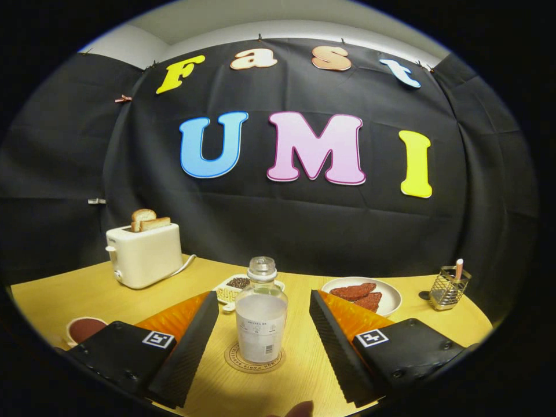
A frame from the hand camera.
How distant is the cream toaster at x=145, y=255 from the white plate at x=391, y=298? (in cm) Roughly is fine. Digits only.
59
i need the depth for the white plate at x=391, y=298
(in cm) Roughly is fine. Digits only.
34
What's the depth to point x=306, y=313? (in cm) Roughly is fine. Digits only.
32
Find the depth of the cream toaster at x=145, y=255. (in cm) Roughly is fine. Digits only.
36
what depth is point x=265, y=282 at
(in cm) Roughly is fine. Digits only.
17
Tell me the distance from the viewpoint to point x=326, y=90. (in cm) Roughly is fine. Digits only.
60
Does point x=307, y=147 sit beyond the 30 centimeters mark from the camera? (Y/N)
Y
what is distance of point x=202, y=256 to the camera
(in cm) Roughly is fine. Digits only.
71
